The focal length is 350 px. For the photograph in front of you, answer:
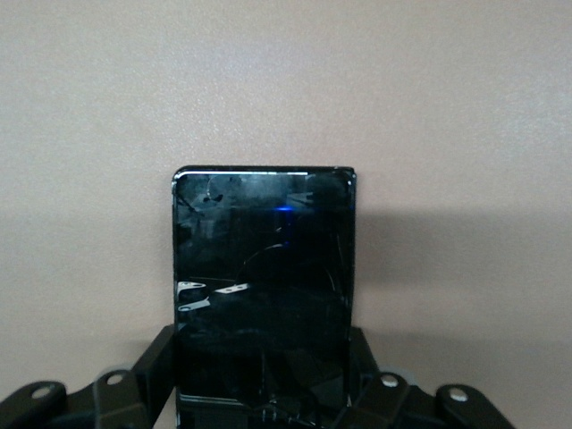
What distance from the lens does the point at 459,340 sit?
0.148 meters

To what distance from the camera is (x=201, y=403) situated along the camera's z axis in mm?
140

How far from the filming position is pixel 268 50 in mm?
138

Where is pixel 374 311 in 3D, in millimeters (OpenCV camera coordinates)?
(37, 41, 148)

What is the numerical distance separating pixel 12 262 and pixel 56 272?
0.019 metres

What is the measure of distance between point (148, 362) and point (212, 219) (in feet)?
0.184

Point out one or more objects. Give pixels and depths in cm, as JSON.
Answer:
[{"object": "longer black phone", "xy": [264, 295], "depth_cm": 13.7}]

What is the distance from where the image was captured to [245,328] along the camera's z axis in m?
0.138

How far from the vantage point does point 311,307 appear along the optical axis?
137 mm

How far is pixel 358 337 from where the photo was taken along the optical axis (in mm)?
140

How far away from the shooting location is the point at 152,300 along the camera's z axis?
14.9 centimetres

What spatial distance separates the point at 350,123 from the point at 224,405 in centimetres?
12.6

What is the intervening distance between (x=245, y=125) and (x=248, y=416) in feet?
0.389

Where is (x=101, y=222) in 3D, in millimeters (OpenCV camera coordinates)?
(-79, 3, 146)

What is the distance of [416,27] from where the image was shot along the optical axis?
137 millimetres
